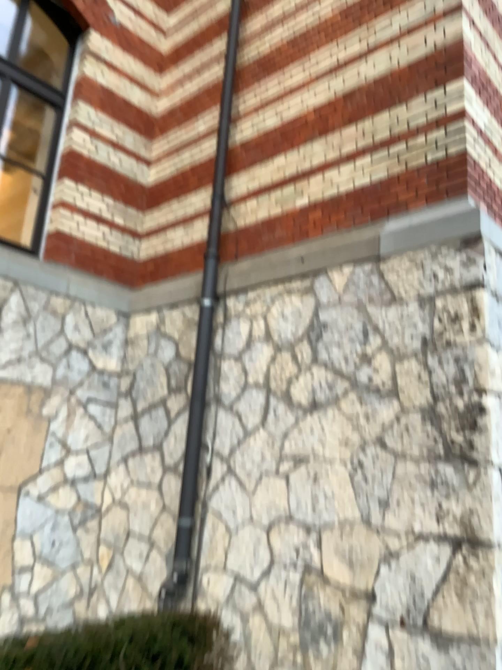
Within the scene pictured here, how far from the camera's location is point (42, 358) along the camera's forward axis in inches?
178

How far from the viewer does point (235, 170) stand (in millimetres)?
4699

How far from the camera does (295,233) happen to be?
13.5 ft

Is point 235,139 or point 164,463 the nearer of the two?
point 164,463

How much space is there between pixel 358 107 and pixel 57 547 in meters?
4.01

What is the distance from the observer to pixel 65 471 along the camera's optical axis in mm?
4590

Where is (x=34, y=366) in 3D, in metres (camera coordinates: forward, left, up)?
(4.45, 1.71, -0.31)

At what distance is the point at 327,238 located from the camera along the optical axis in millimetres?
3840

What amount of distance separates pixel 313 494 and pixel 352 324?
106 cm

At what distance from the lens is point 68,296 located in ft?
15.6

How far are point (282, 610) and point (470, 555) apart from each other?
3.93 ft

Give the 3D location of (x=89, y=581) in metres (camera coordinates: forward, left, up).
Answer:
(4.32, 1.24, -1.95)

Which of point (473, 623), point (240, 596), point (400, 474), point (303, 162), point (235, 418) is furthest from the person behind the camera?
point (303, 162)

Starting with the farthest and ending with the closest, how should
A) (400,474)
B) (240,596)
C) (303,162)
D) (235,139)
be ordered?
(235,139), (303,162), (240,596), (400,474)

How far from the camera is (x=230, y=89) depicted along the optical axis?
4.83m

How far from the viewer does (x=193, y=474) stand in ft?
13.4

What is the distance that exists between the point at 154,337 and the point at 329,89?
2447mm

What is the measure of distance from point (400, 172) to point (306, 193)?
761 millimetres

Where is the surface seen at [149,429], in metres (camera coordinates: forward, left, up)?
(4.68, 0.84, -0.84)

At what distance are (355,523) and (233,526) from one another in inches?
37.2

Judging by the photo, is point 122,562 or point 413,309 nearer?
point 413,309

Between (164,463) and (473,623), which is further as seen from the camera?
(164,463)

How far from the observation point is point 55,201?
493cm
